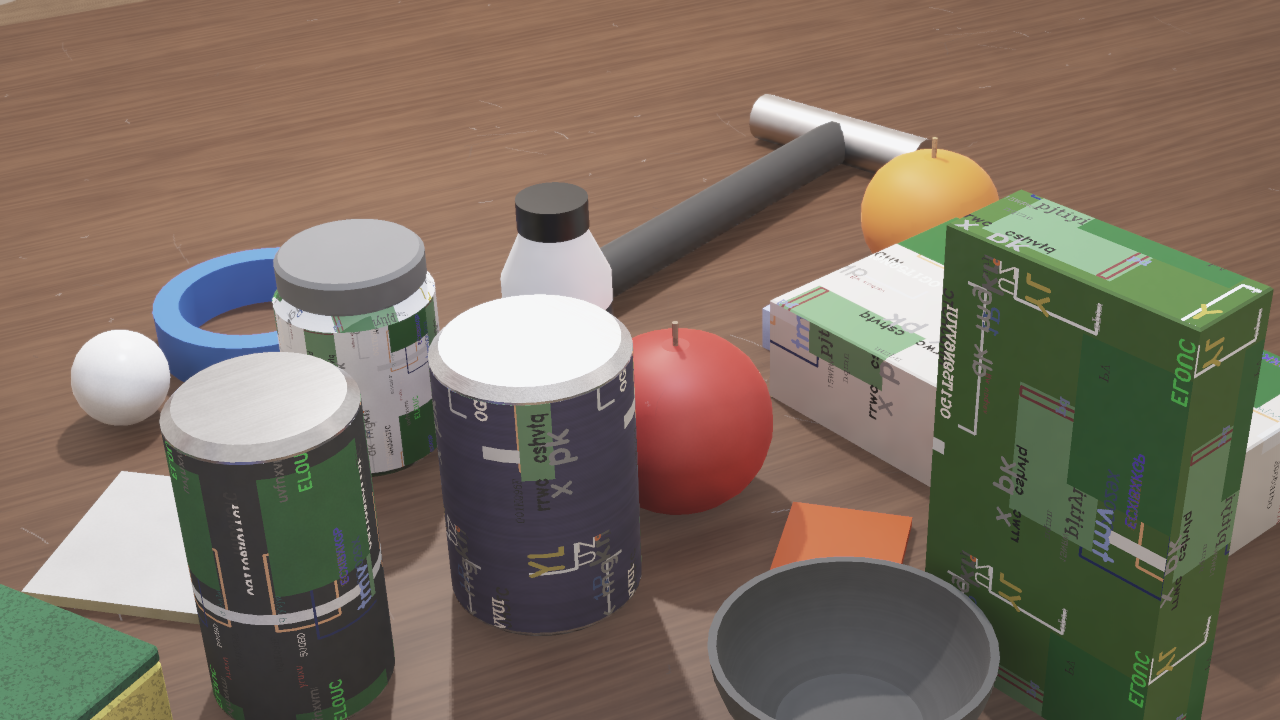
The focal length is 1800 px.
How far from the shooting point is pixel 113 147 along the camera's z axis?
1080mm

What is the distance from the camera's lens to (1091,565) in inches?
22.94

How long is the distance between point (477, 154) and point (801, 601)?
0.482 meters

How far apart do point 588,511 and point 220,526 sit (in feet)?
0.438

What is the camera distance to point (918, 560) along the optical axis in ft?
2.324

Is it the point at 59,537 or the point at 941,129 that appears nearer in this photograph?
the point at 59,537

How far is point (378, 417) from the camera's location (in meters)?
0.749

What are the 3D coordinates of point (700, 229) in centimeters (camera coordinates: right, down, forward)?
(3.1, -6.7, 92.5)

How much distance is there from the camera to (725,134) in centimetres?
106.8

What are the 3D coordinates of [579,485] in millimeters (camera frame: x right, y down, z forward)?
(-22, 45, 641)

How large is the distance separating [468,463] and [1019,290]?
0.204 m

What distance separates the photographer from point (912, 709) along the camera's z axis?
2.063ft

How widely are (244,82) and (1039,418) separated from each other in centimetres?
72.8

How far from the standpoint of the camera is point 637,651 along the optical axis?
0.667 meters

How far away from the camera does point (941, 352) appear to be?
1.972 feet

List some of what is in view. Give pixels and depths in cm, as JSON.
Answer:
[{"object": "can", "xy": [281, 536], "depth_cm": 58.6}]

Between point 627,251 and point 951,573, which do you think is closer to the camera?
point 951,573
